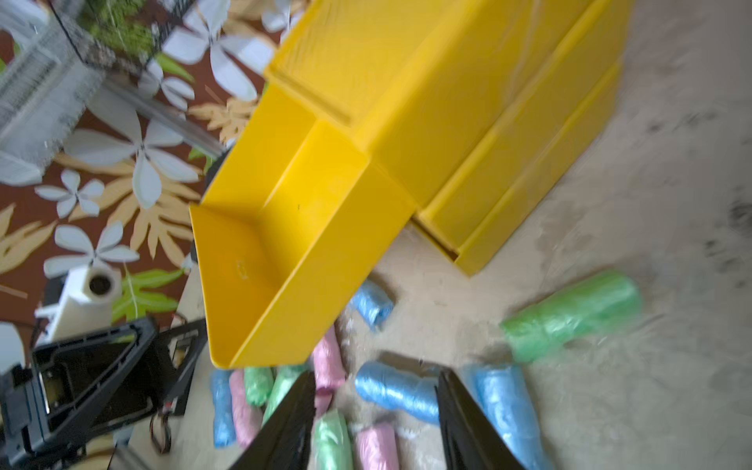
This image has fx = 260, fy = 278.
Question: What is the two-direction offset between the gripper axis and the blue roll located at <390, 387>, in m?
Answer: 0.015 meters right; 0.162 meters down

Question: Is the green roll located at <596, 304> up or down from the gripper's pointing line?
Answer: down

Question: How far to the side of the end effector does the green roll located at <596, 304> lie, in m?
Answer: 0.171 meters right

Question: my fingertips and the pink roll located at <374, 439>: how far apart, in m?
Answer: 0.218 meters

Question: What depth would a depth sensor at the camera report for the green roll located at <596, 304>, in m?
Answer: 0.204 meters

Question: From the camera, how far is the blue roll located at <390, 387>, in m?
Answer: 0.269 meters

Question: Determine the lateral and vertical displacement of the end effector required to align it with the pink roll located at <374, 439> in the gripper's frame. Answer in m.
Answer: 0.001 meters left; 0.200 meters down

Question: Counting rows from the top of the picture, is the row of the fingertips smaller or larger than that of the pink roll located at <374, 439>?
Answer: smaller

